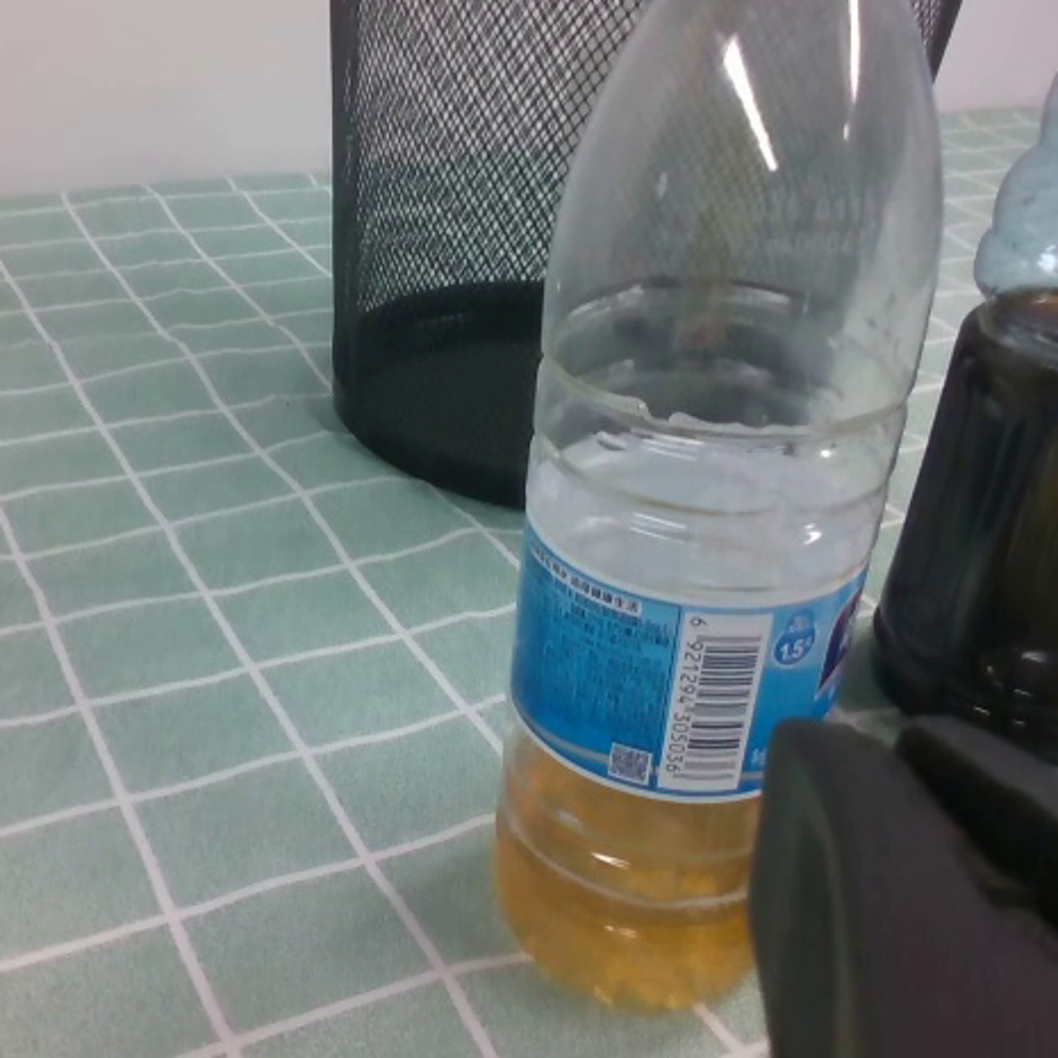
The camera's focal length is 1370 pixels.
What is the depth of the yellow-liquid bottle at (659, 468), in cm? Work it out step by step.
Actual span: about 6.0 cm
Edges: (531, 447), (883, 506)
Span in the image = sqrt((883 - 531)^2 + (506 - 447)^2) = 357 px
Depth = focal length * actual span / span in the image = 1370 * 6.0 / 357 = 23.0 cm
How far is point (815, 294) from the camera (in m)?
0.216
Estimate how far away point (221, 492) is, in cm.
46.3
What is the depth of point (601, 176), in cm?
22.2
